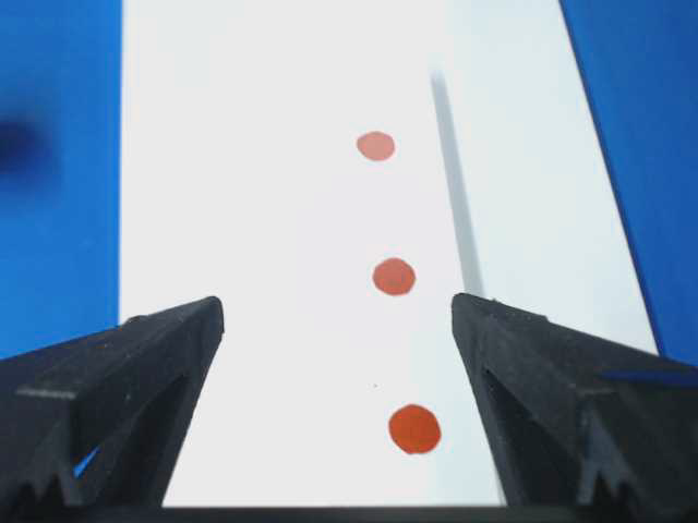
(1) Is the spot at pixel 464,244 more in the foreground than the spot at pixel 480,471?
1) No
2) Yes
Solution: 1
(2) Let me check the distance from the spot at pixel 170,254 to the spot at pixel 168,400.
1) 186 millimetres
2) 98 millimetres
Solution: 1
(3) What is the distance between the camera and the spot at pixel 444,397?
1) 180 millimetres
2) 284 millimetres
Solution: 2
(4) The spot at pixel 168,400 or the spot at pixel 308,41, farther from camera?
1) the spot at pixel 168,400
2) the spot at pixel 308,41
Solution: 2
(5) Estimate the distance from the camera to the spot at pixel 599,248.
1) 583 millimetres
2) 328 millimetres
3) 104 millimetres
4) 184 millimetres
Solution: 2
(6) Depth estimate for the spot at pixel 170,254, please.
1) 313 millimetres
2) 148 millimetres
Solution: 1
(7) how far the spot at pixel 599,248 from the spot at pixel 464,244
1) 63 millimetres
2) 15 millimetres
3) 30 millimetres
4) 7 millimetres
Solution: 1
(8) What is the true 3D distance from the spot at pixel 308,41 to the spot at pixel 444,397?
1) 189 millimetres
2) 118 millimetres
3) 73 millimetres
Solution: 1
